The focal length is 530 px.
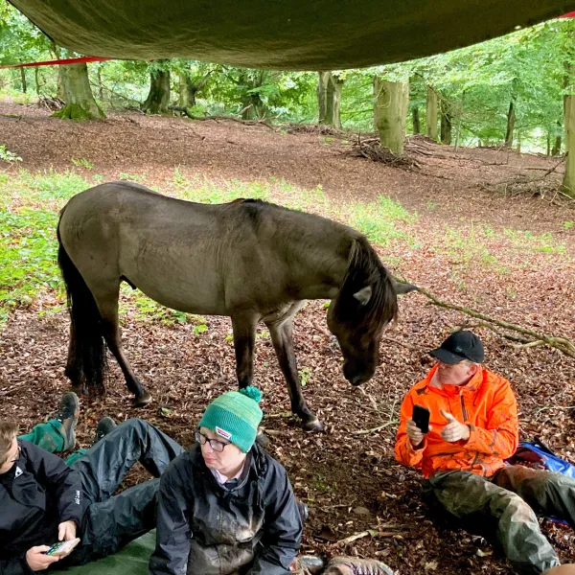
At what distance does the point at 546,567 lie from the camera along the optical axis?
264 centimetres

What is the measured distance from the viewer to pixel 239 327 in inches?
167

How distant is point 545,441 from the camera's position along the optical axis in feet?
13.4

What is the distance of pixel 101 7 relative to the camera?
65.9 inches

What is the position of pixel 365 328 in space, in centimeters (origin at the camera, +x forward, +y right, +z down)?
(368, 54, 28)

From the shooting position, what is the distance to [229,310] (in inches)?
168

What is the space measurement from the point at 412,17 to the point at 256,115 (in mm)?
27303

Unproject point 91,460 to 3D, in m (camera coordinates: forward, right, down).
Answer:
(3.09, -1.14, 1.01)

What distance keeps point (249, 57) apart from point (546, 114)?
81.8ft

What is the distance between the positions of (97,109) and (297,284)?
50.8 ft

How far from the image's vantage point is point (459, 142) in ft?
101

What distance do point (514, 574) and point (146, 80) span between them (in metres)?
28.7

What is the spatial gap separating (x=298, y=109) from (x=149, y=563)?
32.2m

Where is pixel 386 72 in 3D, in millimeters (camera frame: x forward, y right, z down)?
(15000, 2805, -6084)

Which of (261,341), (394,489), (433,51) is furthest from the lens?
(261,341)

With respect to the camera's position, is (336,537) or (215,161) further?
(215,161)

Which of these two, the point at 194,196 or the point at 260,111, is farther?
the point at 260,111

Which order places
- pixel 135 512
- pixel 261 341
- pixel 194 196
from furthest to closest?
pixel 194 196 > pixel 261 341 > pixel 135 512

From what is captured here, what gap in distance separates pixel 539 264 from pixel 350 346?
612cm

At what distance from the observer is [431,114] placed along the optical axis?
24.0 metres

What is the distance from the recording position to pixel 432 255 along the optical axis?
8992mm

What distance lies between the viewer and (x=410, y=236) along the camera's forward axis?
10.1 m
